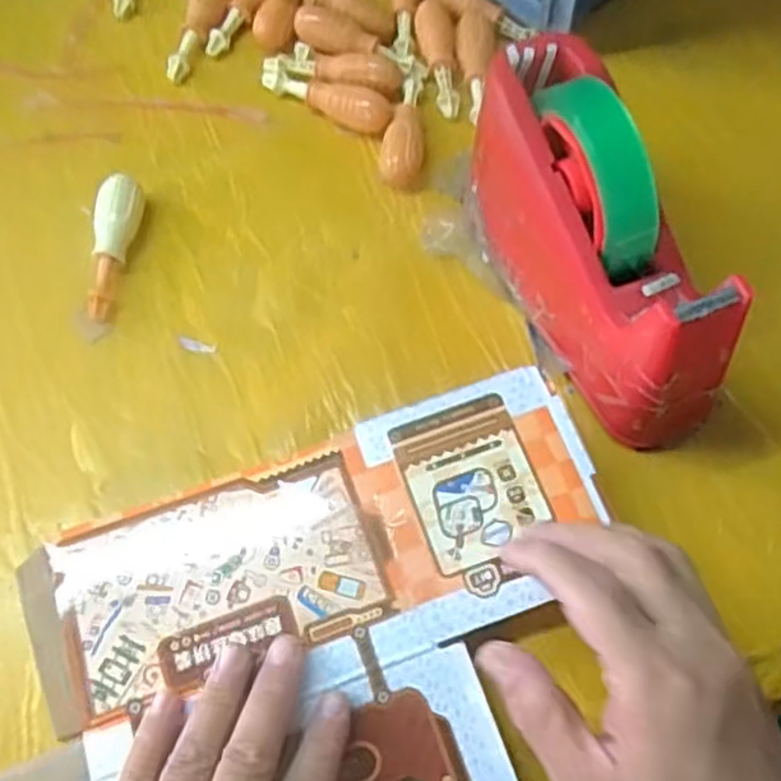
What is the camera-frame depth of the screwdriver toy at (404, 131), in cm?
52.2
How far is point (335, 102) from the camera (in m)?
0.529
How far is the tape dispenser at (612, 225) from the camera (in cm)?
42.1
